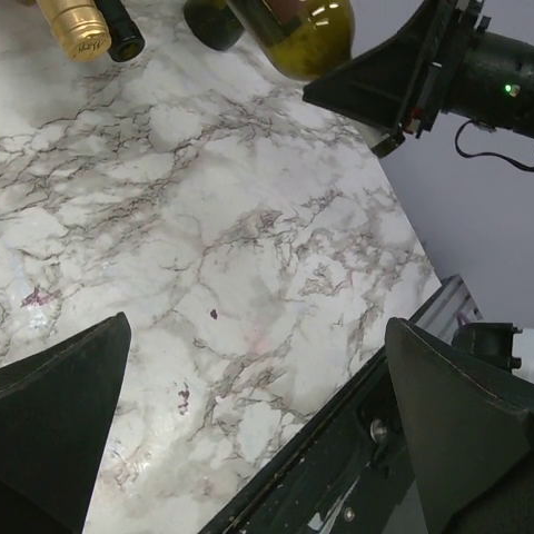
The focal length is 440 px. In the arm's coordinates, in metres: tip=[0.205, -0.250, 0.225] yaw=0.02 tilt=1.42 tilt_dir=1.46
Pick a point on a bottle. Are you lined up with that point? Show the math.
Bottle: at (78, 27)
Spot straight below the gripper: (61, 416)
Offset right in the picture: about -0.075 m (as if seen from straight overhead; perspective puts the point's pixel right of the landing spot)
Offset up in the picture: about 0.175 m
Picture right, in the arm's axes = (cos(yaw), sin(yaw)) = (cos(0.02), sin(0.02)) = (1.000, 0.020)
Picture up, in the arm's axes = (-sin(yaw), cos(yaw)) = (-0.020, 1.000)
Move = offset right * picture right + offset up * picture up = -0.075 * (1.000, 0.020) + 0.175 * (-0.020, 1.000) = (-0.079, 0.173) m
Goal = tip + move = (0.205, -0.250) + (-0.079, 0.173) = (0.126, -0.077) m
Distance to move = sqrt((-0.079)^2 + 0.173^2) = 0.190 m
Lined up (within 0.02 m)? 0.190 >= 0.02, so no
